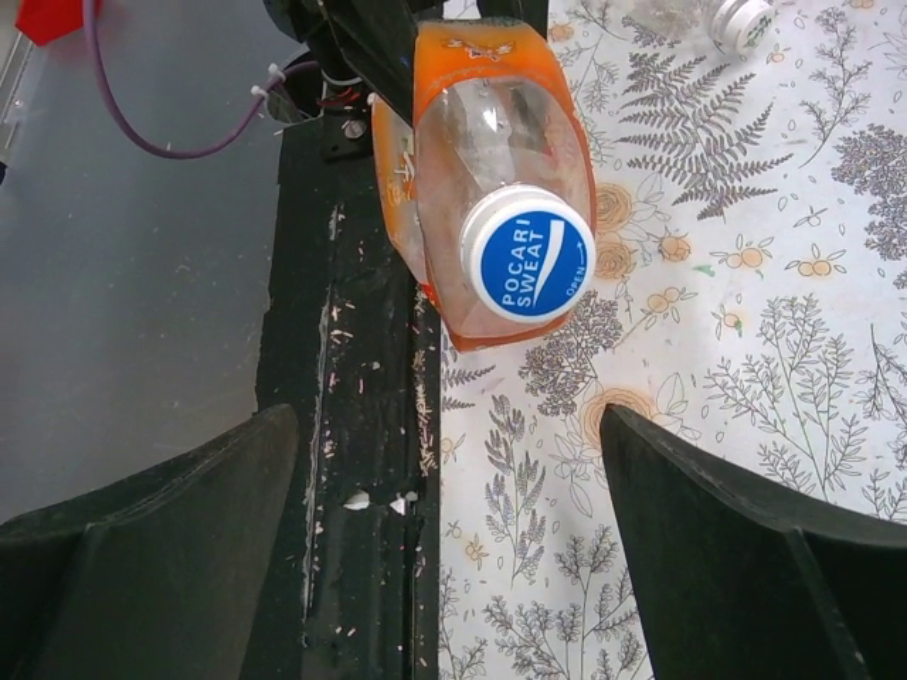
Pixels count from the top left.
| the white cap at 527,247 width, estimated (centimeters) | 3 |
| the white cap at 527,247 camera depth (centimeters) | 12 |
